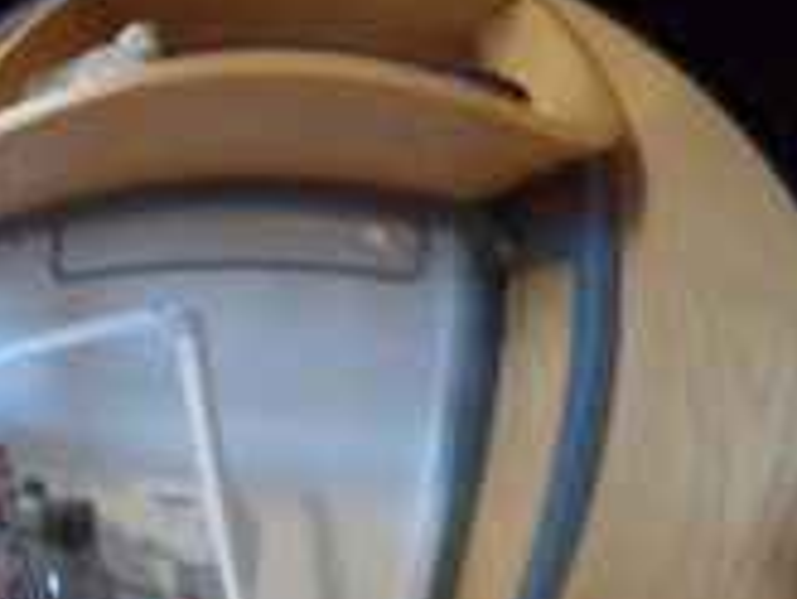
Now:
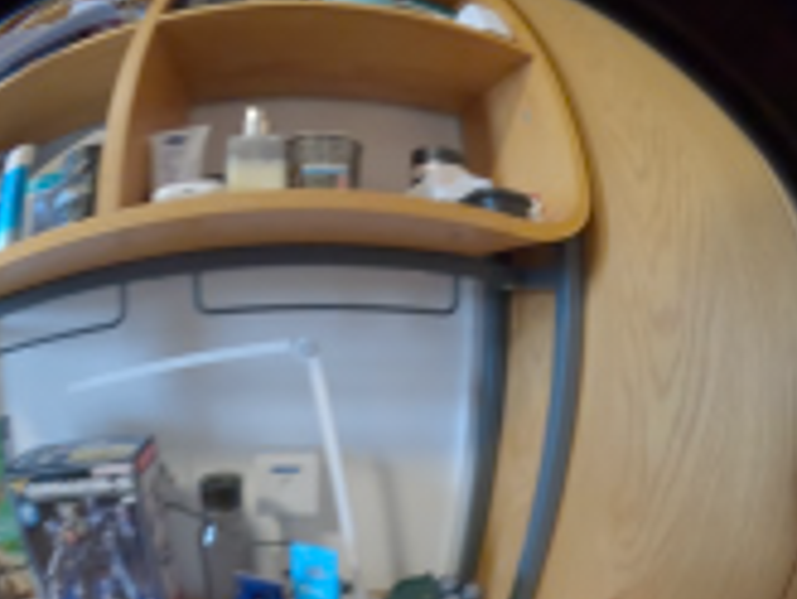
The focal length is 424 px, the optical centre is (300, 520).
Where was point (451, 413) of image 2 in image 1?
[417, 437]
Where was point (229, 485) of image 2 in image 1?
[81, 517]
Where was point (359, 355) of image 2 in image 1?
[291, 349]
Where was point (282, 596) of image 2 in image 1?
out of view
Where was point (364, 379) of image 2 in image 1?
[296, 382]
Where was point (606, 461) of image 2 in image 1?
[651, 522]
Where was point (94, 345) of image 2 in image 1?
out of view
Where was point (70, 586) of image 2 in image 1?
out of view
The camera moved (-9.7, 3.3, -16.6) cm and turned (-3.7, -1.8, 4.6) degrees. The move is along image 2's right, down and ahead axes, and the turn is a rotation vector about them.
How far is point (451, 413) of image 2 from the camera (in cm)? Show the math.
Match in image 1: (417, 437)
Lens distortion: too large to triangulate
Depth by eye ≈ 60.9 cm
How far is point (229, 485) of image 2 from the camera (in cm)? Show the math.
Match in image 1: (81, 517)
Lens distortion: too large to triangulate
Depth by eye ≈ 48.8 cm
